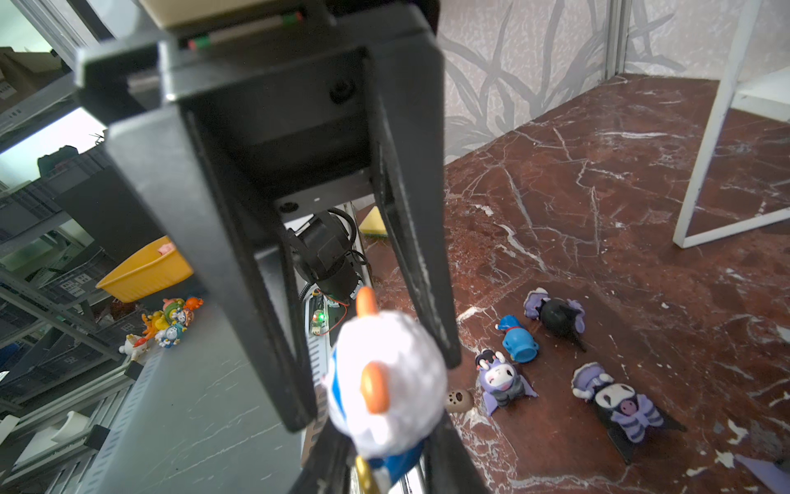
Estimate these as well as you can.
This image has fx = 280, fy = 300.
Prompt: The gripper should back off from the small blue toy @ (519, 343); which way should it move sideways?
Response: Left.

Prompt: If the robot picked up the white-headed toy @ (385, 381) and set it down at the small blue toy @ (519, 343), would the object move farther from the camera or closer to the camera?
Response: Farther.

Prompt: Avoiding the white-headed toy @ (385, 381): gripper up or down in frame?
Response: Down.

Prompt: Horizontal direction for moving the white-headed toy @ (385, 381) to the small blue toy @ (519, 343)? (left/right)
Response: Right.

